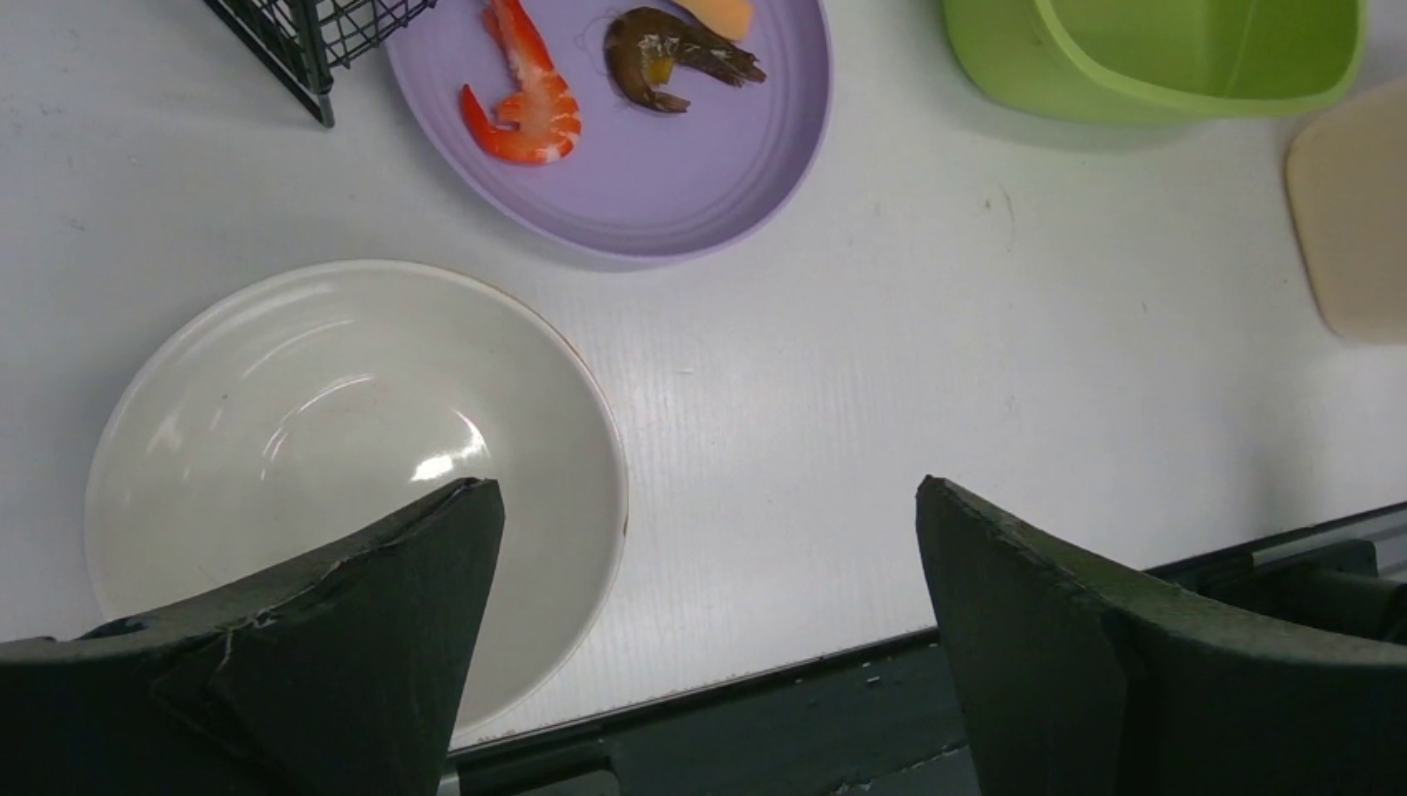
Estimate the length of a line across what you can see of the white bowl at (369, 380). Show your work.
Physical size ~ 15.5 cm
Edge pixels: (128, 390), (616, 564)
Size in the image = sqrt((616 - 128)**2 + (564 - 390)**2) = 518 px
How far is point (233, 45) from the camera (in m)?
0.27
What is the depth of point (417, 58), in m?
0.28
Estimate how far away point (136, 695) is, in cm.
5.7
